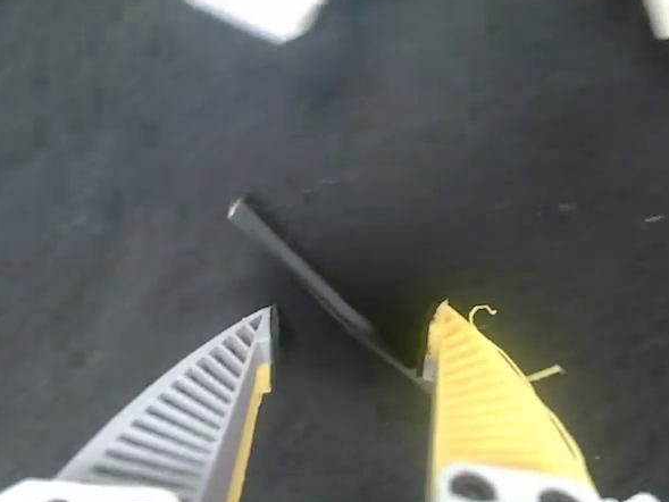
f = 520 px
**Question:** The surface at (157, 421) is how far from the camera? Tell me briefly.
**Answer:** The depth of the surface at (157, 421) is 87 millimetres.

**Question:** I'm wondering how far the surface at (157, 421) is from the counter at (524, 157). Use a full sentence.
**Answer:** The distance from the counter at (524, 157) to the surface at (157, 421) is 84 millimetres.

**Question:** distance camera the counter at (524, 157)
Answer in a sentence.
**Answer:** The distance between the camera and the counter at (524, 157) comes out to 104 millimetres.

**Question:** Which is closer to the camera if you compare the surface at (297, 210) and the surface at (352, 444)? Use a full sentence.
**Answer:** Of the surface at (297, 210) and the surface at (352, 444), the one in front from the camera's view is the surface at (297, 210).

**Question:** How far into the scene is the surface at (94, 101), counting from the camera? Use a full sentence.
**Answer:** Looking through the camera, the surface at (94, 101) is about 93 millimetres away.

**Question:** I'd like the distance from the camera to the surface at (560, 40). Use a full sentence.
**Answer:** Measured from the camera, the surface at (560, 40) is 96 millimetres away.

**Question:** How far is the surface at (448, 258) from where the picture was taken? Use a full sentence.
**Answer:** Judging by eye, the surface at (448, 258) is 111 millimetres from the camera.

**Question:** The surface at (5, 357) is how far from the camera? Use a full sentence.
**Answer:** The estimated depth of the surface at (5, 357) from the camera is 113 millimetres.

